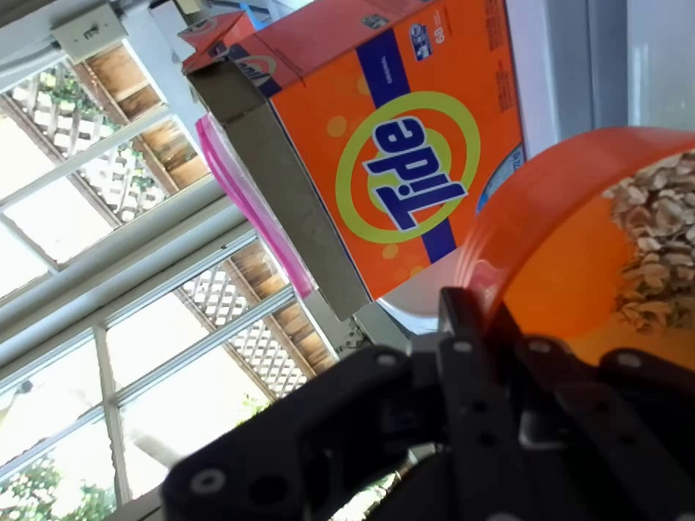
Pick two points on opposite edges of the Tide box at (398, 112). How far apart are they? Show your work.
Physical size ≈ 21.6 cm
Endpoints: (263, 197), (508, 45)
Size in the image = √((508 − 263)² + (197 − 45)²) = 288 px
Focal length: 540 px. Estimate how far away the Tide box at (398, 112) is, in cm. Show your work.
Distance from the camera = focal length × physical size / size in the image = 540 × 21.6 / 288 = 40.5 cm
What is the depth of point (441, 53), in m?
0.39
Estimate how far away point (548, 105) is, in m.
0.41
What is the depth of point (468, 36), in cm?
38.7
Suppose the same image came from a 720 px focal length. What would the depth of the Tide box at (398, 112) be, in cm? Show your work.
Distance from the camera = focal length × physical size / size in the image = 720 × 21.6 / 288 = 54.0 cm
